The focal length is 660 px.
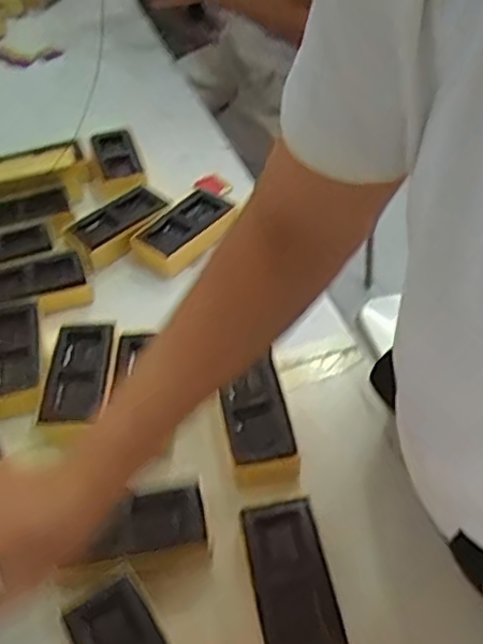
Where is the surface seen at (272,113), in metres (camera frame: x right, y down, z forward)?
(0.055, -0.379, 1.191)

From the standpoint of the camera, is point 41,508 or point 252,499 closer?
point 41,508

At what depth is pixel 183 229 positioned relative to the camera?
2.345 ft

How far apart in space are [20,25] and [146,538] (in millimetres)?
1000

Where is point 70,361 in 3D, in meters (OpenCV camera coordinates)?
(-0.154, 0.036, 0.594)

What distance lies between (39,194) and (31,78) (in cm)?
39.8

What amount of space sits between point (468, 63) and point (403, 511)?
405 millimetres

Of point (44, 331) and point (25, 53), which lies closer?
point (44, 331)

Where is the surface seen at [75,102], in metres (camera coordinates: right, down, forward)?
(-0.292, -0.388, 1.152)

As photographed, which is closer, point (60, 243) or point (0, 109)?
point (60, 243)

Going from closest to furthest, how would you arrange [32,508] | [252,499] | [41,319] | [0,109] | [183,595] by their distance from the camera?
[32,508], [183,595], [252,499], [41,319], [0,109]

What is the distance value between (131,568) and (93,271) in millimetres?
333

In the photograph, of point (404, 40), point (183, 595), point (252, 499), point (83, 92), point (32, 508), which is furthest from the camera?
point (83, 92)

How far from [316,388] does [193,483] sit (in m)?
0.15

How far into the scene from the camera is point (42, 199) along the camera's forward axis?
2.480 feet

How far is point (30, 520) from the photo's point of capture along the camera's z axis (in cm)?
36.7

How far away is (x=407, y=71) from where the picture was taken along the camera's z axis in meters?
0.28

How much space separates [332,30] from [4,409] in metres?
0.43

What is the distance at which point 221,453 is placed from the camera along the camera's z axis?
0.52 meters

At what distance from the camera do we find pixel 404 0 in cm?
25.7

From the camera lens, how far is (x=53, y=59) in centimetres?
106.2

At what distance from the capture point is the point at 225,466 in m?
0.52

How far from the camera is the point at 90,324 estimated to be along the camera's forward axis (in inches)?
24.79
